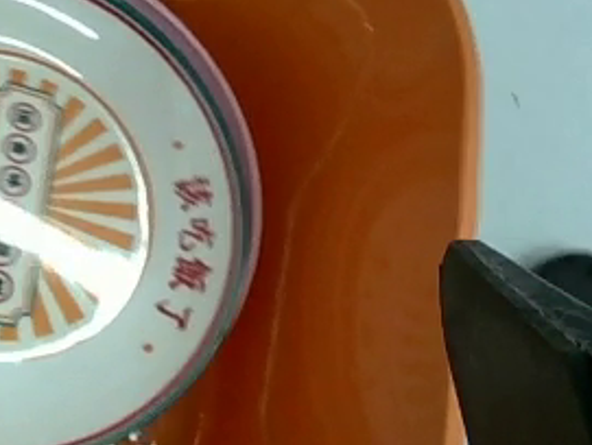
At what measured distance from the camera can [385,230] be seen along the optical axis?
0.32 meters

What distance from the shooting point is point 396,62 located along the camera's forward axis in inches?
13.30

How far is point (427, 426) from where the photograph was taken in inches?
10.74

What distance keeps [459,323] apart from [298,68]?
248 mm

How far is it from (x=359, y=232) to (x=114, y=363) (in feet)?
0.35

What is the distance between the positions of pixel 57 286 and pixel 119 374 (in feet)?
0.13

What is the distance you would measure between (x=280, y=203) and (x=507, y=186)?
0.23 meters

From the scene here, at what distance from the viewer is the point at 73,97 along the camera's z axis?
335 mm

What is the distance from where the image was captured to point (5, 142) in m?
0.32

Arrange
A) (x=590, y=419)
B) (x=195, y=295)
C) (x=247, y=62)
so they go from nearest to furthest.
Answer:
1. (x=590, y=419)
2. (x=195, y=295)
3. (x=247, y=62)

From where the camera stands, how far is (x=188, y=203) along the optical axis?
1.156 ft

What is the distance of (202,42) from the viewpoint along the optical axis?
1.265ft

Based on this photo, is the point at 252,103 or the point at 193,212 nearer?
the point at 193,212

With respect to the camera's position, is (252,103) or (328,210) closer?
(328,210)

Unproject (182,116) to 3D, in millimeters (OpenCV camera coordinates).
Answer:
(-48, -45, 357)

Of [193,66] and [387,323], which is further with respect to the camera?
[193,66]

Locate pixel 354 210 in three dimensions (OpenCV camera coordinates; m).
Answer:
(0.023, -0.005, 0.344)

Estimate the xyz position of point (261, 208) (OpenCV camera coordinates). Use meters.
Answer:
(-0.016, -0.007, 0.390)

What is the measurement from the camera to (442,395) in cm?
27.3

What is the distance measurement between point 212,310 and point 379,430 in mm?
87

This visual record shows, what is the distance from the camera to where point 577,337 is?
0.327 ft

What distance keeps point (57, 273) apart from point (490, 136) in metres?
0.33

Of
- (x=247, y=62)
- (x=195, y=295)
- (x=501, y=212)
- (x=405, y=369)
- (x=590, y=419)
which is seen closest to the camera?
(x=590, y=419)
